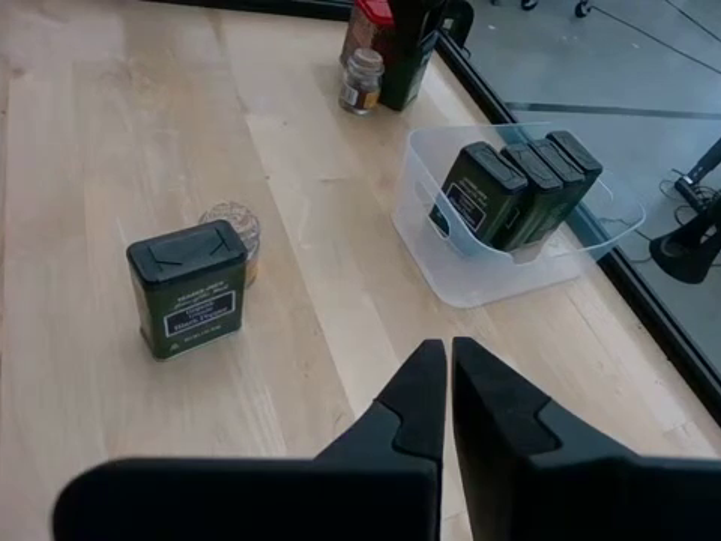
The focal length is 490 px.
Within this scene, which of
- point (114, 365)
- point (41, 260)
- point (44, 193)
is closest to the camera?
point (114, 365)

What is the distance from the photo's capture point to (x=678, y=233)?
6.602ft

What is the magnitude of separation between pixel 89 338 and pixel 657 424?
16.56 inches

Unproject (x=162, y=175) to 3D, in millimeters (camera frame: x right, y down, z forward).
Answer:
(-162, -79, 415)

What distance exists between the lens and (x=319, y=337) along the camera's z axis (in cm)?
35.3

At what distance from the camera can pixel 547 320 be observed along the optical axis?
1.362 ft

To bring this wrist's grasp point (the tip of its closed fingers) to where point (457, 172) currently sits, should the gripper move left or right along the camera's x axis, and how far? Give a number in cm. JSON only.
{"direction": "right", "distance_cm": 6.4}

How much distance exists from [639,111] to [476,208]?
3.04m

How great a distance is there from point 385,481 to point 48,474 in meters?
0.30

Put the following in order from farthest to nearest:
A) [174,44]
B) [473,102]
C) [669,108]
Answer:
[669,108] → [473,102] → [174,44]

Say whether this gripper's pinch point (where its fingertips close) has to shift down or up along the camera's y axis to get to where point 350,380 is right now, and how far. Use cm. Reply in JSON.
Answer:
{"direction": "down", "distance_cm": 5.7}

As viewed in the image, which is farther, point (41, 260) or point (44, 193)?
point (44, 193)

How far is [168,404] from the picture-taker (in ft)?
0.98

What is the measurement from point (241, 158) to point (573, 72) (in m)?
3.07

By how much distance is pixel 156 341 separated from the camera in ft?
0.98

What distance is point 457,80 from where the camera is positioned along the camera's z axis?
650 millimetres

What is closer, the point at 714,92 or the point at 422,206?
the point at 422,206

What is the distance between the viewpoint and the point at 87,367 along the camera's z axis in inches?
11.93

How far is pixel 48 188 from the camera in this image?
0.38 metres

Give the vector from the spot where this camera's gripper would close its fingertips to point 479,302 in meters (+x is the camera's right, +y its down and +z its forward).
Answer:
(0.082, 0.008, 0.297)

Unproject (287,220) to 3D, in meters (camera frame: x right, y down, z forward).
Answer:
(-0.060, -0.042, 0.416)

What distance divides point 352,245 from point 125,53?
315 mm

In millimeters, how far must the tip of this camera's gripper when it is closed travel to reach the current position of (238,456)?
236

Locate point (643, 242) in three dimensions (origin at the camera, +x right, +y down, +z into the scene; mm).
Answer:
(1252, -123, 2048)

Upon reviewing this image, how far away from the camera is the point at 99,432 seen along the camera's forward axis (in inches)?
11.10

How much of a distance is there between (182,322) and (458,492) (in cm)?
20.1
